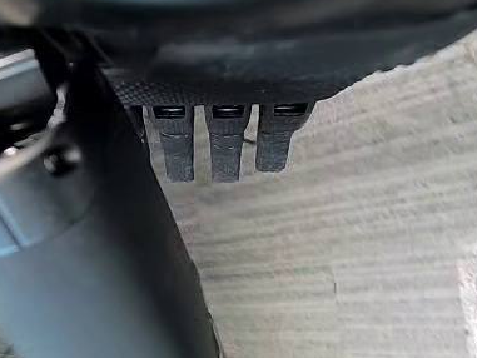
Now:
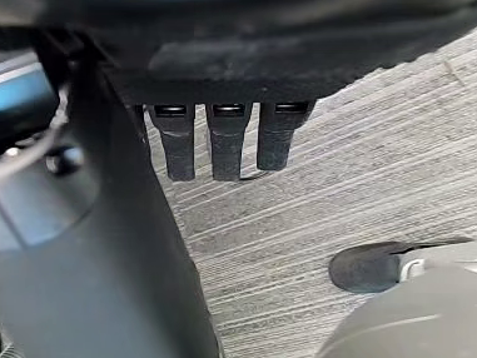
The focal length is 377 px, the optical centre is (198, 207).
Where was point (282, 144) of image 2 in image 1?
on the gripper
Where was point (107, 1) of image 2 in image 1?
on the gripper
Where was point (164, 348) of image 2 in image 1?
on the gripper
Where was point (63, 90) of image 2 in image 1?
on the gripper
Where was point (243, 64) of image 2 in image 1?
on the gripper
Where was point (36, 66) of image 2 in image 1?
on the gripper
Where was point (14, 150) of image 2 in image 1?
on the gripper
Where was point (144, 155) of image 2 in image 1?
on the gripper
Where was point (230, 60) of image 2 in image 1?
on the gripper
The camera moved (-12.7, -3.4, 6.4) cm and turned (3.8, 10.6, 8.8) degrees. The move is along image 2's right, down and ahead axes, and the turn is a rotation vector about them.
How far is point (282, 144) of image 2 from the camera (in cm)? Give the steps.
Same point in image 1: it moves with the camera, so can't triangulate
Depth: about 14.5 cm
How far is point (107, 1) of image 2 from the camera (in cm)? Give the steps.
Same point in image 1: it moves with the camera, so can't triangulate
Depth: about 4.7 cm
